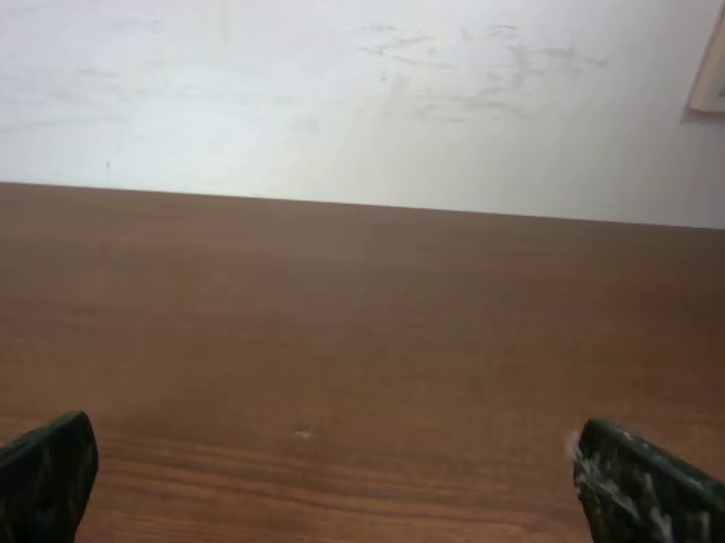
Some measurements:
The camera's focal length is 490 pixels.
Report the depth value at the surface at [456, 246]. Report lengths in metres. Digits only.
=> 0.544
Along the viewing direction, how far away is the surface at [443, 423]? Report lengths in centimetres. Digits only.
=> 32.6
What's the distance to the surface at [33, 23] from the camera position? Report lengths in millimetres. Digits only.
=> 534
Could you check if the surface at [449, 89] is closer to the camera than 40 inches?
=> yes
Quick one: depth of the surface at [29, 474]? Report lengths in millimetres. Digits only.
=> 72
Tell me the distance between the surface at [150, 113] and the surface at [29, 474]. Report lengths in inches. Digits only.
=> 23.3
